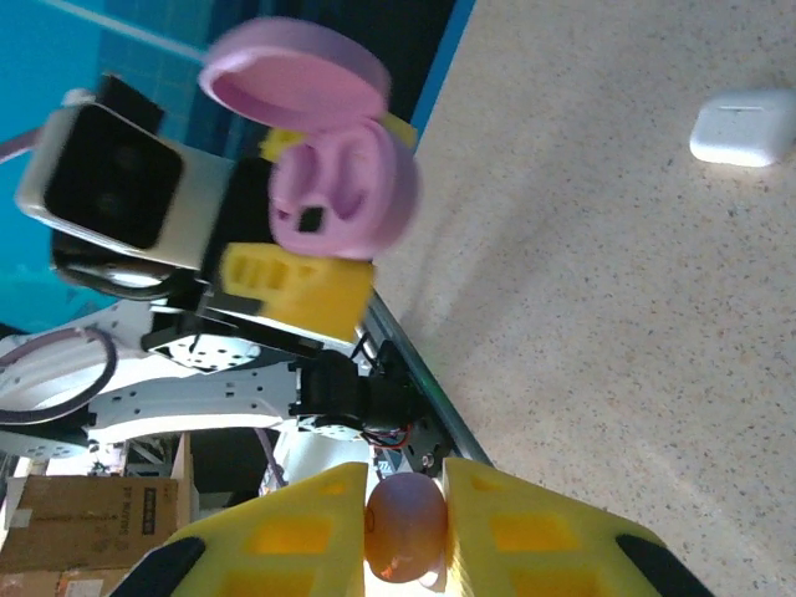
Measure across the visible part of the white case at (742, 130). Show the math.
Actual span ≈ 4.6 cm
Edges: (742, 91), (742, 166)
Span in the image = 166 − 91 = 75 px
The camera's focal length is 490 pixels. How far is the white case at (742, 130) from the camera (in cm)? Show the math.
Distance = focal length × actual span ÷ span in the image = 490 × 4.6 ÷ 75 = 30.1 cm
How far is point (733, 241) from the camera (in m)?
0.305
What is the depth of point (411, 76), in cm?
72.4
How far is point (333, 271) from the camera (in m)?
0.145
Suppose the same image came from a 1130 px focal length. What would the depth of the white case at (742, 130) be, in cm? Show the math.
Distance = focal length × actual span ÷ span in the image = 1130 × 4.6 ÷ 75 = 69.3 cm
